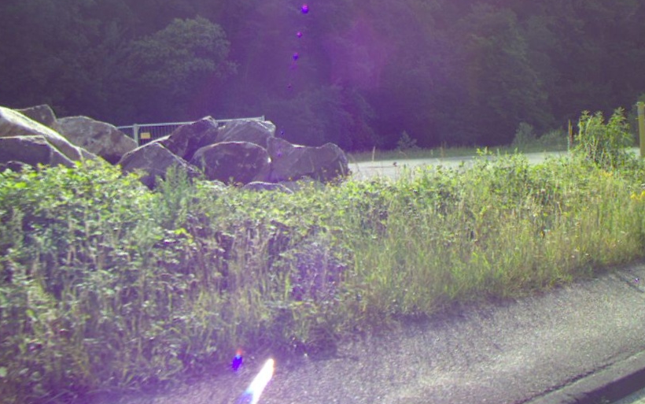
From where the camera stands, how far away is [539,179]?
28.0 feet

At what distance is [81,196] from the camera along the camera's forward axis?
5.90 metres

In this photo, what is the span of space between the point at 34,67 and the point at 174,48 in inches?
531

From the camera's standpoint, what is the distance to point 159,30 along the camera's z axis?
7623cm

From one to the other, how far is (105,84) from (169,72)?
615cm

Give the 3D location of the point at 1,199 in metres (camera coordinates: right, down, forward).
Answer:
(-2.05, -0.01, 4.92)

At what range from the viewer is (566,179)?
8.76 metres

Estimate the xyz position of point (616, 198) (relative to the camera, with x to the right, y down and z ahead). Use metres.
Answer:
(3.16, -0.05, 8.68)

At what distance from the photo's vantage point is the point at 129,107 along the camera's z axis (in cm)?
7495

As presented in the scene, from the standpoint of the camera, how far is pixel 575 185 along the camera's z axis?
27.2ft

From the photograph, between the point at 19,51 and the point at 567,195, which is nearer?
the point at 567,195

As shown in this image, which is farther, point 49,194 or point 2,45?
point 2,45

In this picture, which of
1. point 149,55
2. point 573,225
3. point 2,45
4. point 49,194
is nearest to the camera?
point 49,194

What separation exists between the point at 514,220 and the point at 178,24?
7203cm

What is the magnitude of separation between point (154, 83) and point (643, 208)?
2701 inches

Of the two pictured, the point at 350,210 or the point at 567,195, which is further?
the point at 567,195

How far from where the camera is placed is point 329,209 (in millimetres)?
6356

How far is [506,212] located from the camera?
23.2 ft

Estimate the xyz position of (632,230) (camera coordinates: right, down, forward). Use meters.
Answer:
(2.99, 0.24, 7.81)

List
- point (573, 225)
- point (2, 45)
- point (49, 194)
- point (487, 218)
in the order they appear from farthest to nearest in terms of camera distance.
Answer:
point (2, 45)
point (573, 225)
point (487, 218)
point (49, 194)

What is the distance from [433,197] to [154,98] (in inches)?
2776

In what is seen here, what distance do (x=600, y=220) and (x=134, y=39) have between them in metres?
72.5

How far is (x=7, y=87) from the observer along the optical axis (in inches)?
2633
